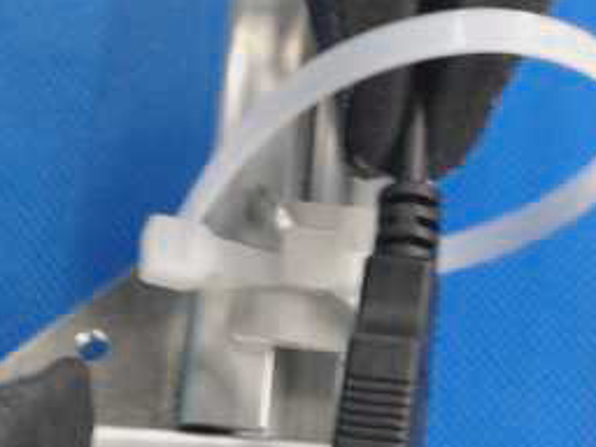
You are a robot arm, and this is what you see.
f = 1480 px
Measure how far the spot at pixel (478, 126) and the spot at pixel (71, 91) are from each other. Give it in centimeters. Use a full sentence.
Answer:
The spot at pixel (478, 126) and the spot at pixel (71, 91) sit about 9 cm from each other.
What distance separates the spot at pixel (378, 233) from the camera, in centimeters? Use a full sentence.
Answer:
The spot at pixel (378, 233) is at a depth of 16 cm.
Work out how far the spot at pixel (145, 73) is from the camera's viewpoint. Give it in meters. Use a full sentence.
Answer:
In this image, the depth of the spot at pixel (145, 73) is roughly 0.23 m.
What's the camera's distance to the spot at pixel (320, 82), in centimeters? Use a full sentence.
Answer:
The spot at pixel (320, 82) appears at a camera distance of 14 cm.
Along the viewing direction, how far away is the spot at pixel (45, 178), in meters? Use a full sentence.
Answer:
From where the picture was taken, the spot at pixel (45, 178) is about 0.22 m away.
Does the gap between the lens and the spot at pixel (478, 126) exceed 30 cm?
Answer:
no
